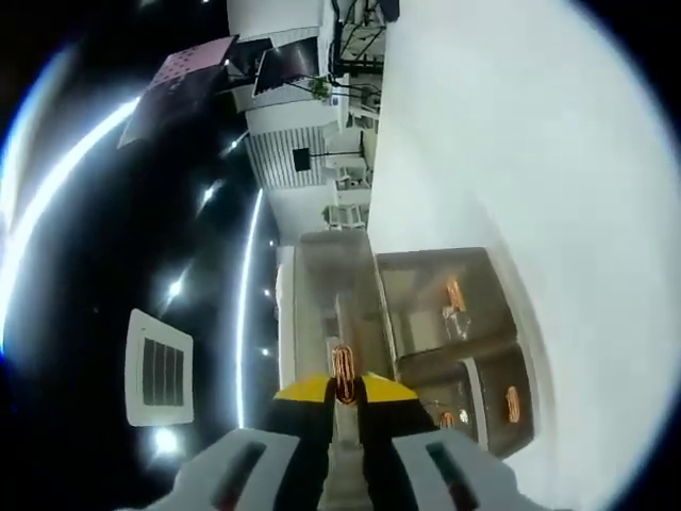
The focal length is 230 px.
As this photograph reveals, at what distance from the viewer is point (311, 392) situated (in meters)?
0.09

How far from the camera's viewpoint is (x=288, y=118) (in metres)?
3.78

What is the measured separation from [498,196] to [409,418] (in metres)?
0.23

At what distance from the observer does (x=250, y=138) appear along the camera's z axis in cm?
401.1

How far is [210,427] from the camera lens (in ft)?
6.78

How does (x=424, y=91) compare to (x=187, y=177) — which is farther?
(x=187, y=177)

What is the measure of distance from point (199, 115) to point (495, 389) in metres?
4.12

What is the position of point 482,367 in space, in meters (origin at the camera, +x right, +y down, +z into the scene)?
(0.118, 0.084, 0.153)

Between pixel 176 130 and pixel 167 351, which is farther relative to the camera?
pixel 176 130

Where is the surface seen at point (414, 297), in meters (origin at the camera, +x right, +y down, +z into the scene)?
(0.061, 0.024, 0.191)

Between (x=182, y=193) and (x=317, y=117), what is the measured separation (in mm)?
3067

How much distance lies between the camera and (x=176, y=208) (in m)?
2.19

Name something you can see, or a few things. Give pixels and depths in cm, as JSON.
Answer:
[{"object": "orange paper clip", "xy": [344, 371], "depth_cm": 11.2}]

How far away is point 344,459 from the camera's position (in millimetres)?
119

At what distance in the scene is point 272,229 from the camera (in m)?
5.76

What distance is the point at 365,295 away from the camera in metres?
0.16

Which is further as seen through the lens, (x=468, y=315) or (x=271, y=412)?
(x=468, y=315)

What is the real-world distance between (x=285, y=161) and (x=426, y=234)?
5.06 meters
